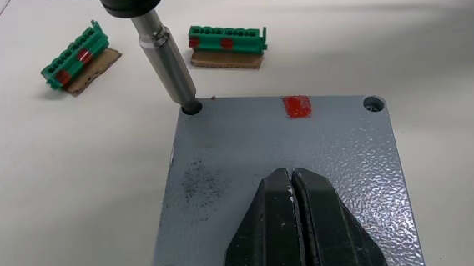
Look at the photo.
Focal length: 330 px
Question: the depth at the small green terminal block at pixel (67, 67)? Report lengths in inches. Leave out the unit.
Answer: 7.3

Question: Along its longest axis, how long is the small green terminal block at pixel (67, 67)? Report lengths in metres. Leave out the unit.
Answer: 0.044

